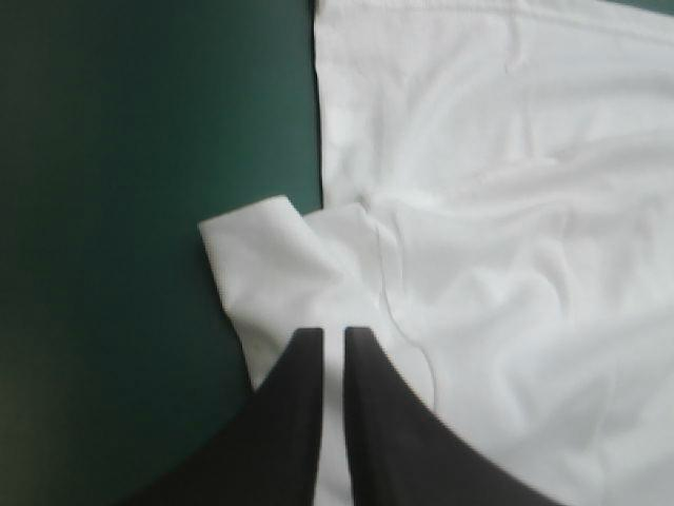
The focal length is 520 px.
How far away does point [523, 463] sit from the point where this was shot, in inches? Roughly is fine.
Point [523, 463] sits about 9 inches away.
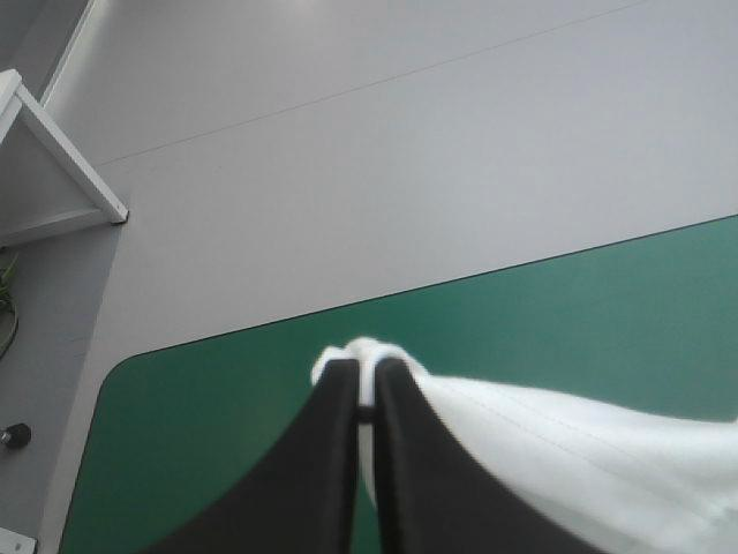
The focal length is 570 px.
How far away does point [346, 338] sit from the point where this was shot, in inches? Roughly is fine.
Point [346, 338] sits about 19 inches away.
